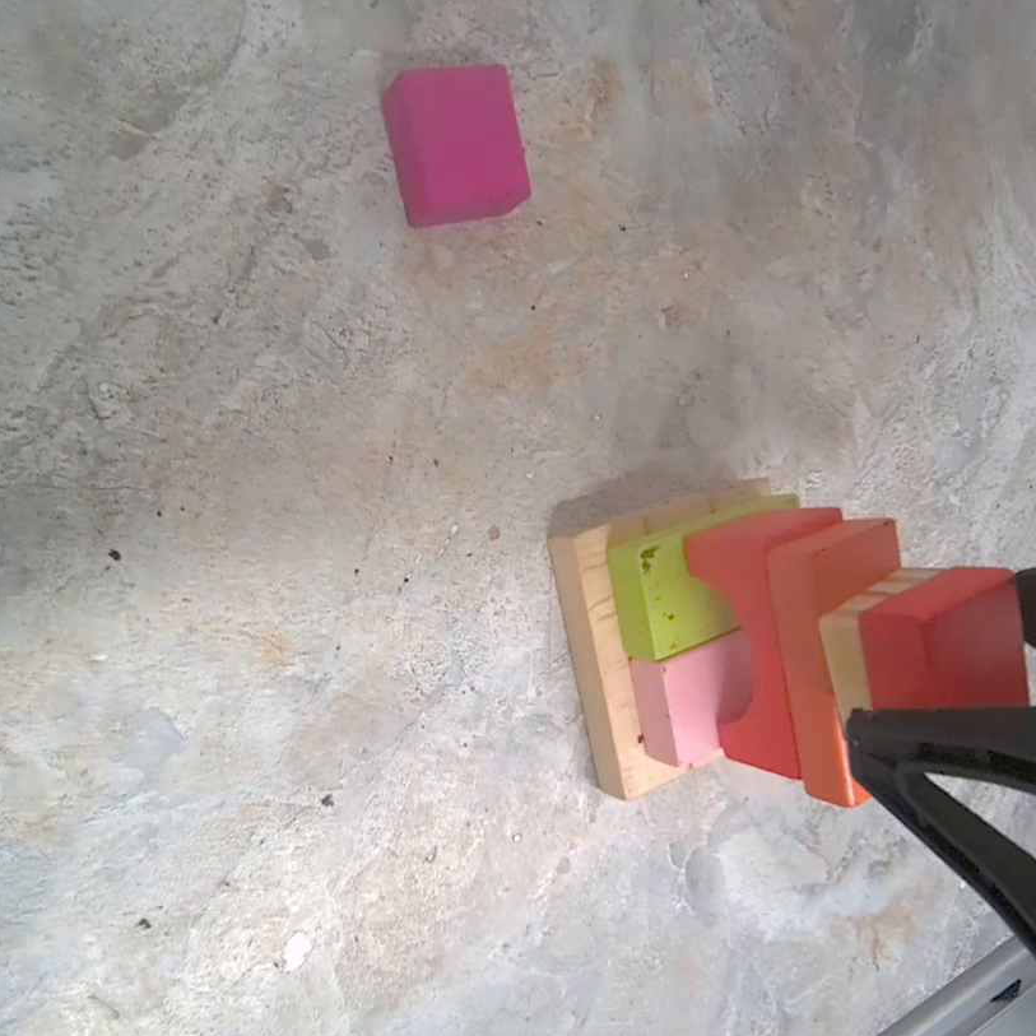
[request] How far into the scene is the magenta cube at (445, 110), counting from the camera?
[reply] around 21.0 cm
[request] will need to grip the magenta cube at (445, 110), how wide is it
[reply] around 3.3 cm
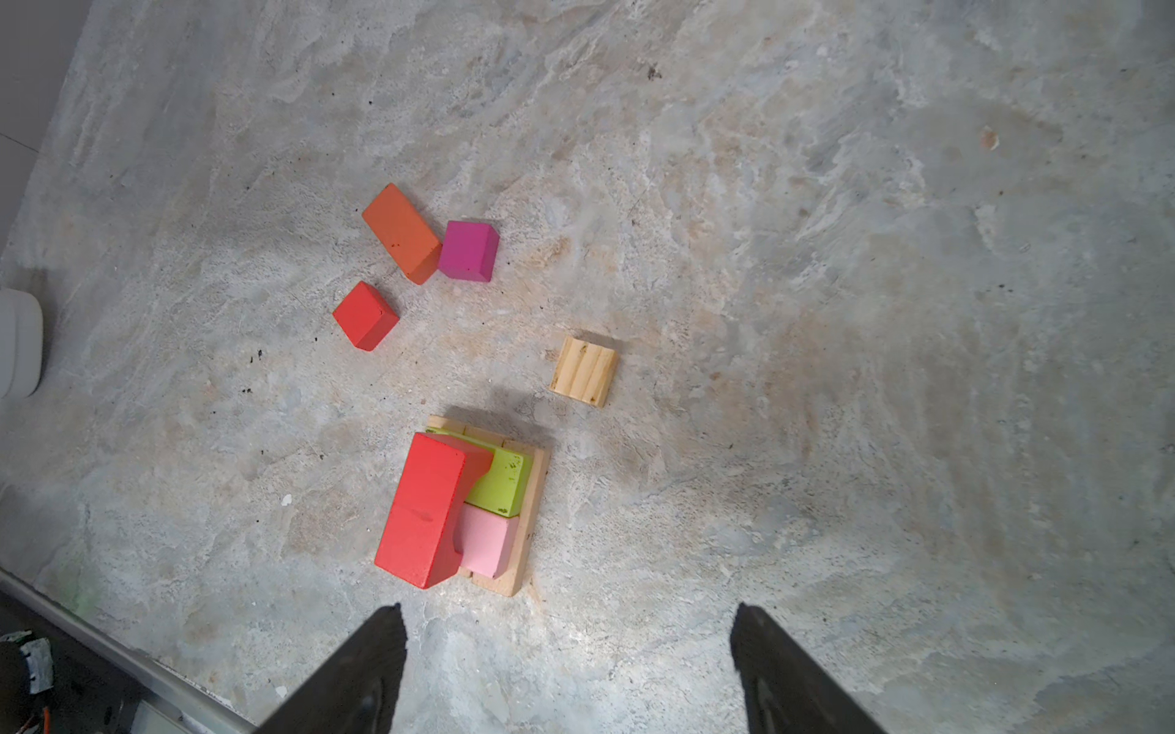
[request] How far into the scene is the red cube at (365, 314), counting from the camera?
[reply] around 26.6 cm
[request] will need to grip the red cube at (365, 314), how wide is it
[reply] around 3.5 cm
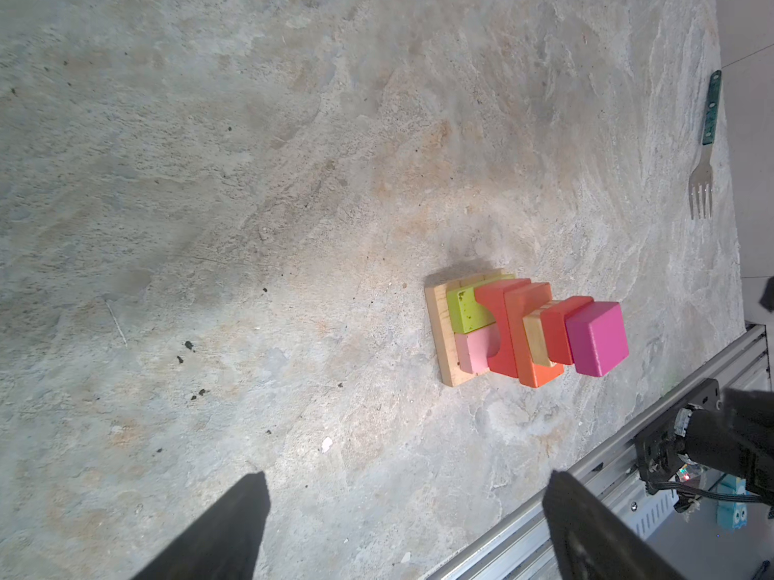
[request] How far into the scene is the pink brick at (476, 345), counting from the camera?
[reply] around 25.5 cm
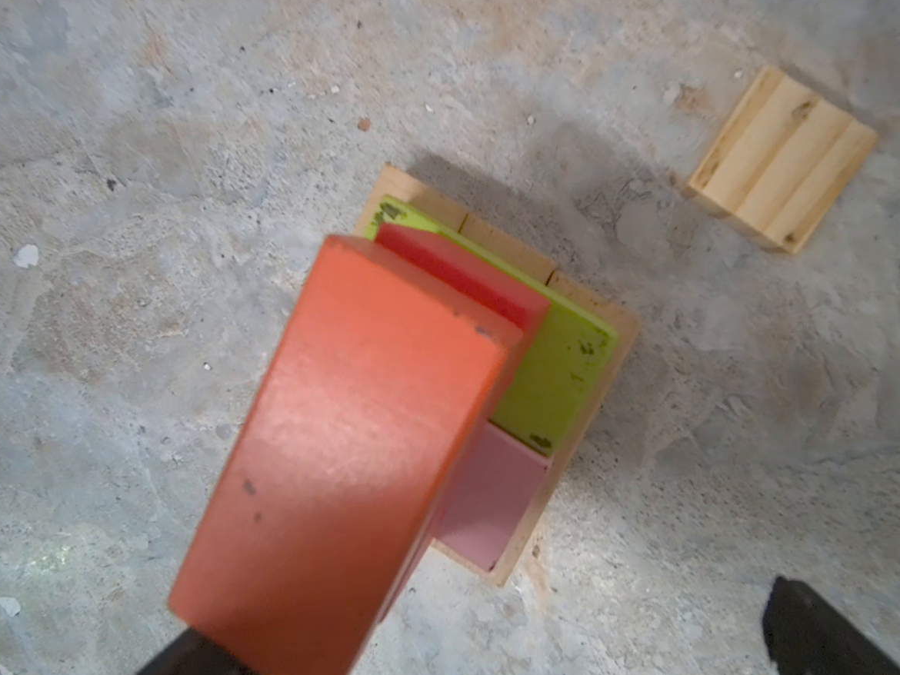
[request] How far into the scene is the small tan cube at (791, 147), counting from the camera?
[reply] around 11.7 cm
